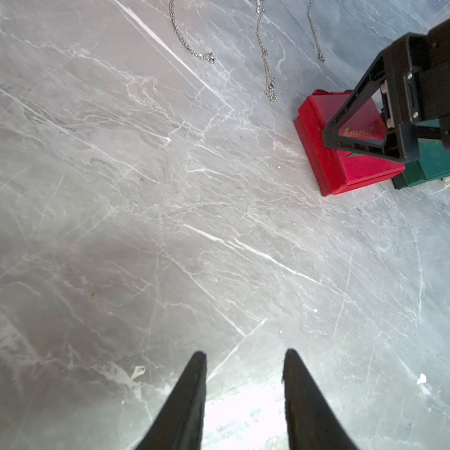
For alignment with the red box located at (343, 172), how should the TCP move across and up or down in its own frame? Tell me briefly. You'd go 8.4 cm right and 2.3 cm up.
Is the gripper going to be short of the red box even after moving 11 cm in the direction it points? Yep
